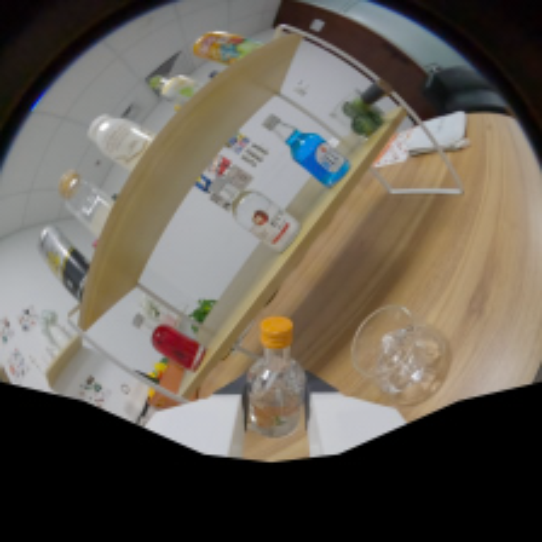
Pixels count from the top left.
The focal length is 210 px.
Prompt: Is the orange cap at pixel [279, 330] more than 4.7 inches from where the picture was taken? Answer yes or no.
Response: No

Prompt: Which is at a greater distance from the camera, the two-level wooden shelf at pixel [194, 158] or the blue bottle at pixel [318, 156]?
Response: The two-level wooden shelf

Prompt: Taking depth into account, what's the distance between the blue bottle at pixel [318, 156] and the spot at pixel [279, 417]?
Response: 8.5 inches

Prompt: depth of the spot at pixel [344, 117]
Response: 7.5 inches

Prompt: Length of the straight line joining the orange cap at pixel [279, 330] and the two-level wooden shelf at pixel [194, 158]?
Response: 10.4 inches

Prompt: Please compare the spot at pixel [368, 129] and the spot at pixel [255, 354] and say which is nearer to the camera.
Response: The spot at pixel [368, 129]

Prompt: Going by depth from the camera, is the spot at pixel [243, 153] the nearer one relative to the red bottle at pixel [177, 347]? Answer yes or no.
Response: No

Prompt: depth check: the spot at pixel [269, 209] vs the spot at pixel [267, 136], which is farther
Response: The spot at pixel [267, 136]

